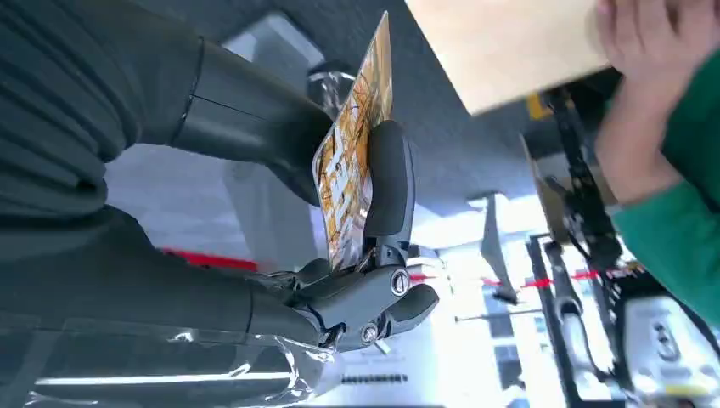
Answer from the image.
the surface at (284, 72) depth estimate (metres)	1.40
Euclidean the surface at (262, 20)–the surface at (646, 185) (metres)	1.14
the surface at (649, 163) z-depth (metres)	0.56
depth at the surface at (646, 185) (metres)	0.58
